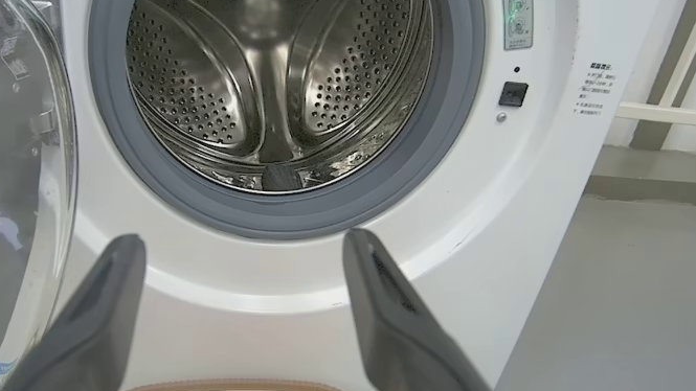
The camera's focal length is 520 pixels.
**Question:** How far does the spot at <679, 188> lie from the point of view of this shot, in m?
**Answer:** 1.395 meters.

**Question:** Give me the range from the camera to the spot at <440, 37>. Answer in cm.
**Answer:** 44.2 centimeters.

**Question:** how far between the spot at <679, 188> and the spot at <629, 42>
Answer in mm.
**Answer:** 1101 millimeters.

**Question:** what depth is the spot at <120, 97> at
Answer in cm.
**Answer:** 37.9 centimeters.

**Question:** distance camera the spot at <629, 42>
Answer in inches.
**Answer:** 17.9 inches.

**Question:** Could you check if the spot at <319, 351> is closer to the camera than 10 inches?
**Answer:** No.

